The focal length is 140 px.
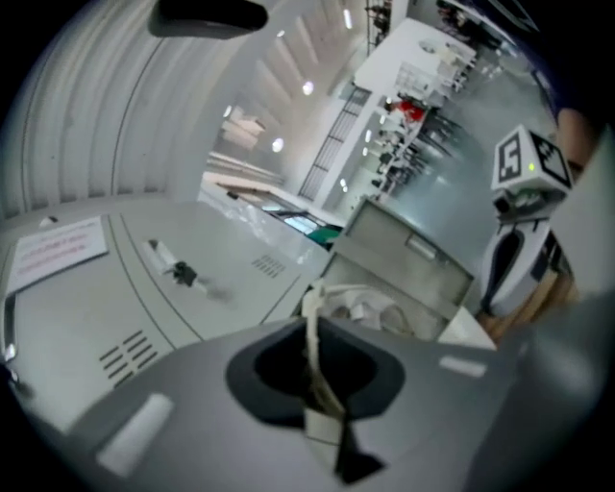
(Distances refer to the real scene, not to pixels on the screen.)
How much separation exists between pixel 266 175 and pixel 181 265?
18.916 ft

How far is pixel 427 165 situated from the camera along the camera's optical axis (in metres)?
2.675

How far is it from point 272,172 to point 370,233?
6.250 m

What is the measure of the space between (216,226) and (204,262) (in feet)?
0.535

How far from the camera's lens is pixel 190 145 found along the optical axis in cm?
82.4

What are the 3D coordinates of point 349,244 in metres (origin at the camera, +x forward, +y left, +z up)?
(0.331, -0.095, 0.003)

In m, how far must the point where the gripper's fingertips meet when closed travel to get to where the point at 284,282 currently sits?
0.204

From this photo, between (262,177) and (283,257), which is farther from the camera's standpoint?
(262,177)

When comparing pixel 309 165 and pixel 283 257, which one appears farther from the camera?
pixel 309 165

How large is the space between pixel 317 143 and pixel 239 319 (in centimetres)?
632.5

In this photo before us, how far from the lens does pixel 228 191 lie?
2.032m

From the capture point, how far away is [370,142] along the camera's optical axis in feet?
16.747

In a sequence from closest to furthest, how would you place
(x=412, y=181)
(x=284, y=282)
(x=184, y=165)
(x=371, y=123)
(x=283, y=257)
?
(x=284, y=282) → (x=283, y=257) → (x=184, y=165) → (x=412, y=181) → (x=371, y=123)

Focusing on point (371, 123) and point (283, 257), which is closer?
point (283, 257)

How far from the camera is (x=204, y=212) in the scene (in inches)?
15.35

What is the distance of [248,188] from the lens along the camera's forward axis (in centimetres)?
441.1

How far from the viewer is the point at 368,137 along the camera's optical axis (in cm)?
490.9

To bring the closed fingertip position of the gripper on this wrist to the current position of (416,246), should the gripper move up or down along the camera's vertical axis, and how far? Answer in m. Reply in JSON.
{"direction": "up", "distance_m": 0.052}

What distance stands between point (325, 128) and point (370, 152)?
2.153 m

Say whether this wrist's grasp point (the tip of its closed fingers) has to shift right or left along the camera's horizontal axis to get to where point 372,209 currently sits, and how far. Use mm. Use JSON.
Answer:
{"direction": "right", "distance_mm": 147}

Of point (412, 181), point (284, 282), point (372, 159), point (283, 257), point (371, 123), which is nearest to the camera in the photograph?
point (284, 282)

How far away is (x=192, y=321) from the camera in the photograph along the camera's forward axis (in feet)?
0.475

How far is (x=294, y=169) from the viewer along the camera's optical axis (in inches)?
217.61

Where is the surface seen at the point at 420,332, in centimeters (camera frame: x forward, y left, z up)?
(31.3, -31.6, -24.5)

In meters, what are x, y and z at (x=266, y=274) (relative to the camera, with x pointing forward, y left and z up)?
(0.299, 0.090, -0.061)

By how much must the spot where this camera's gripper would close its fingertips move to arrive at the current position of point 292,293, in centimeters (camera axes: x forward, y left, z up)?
(17.5, 4.1, -4.4)

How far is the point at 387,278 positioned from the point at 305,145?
6.299 metres
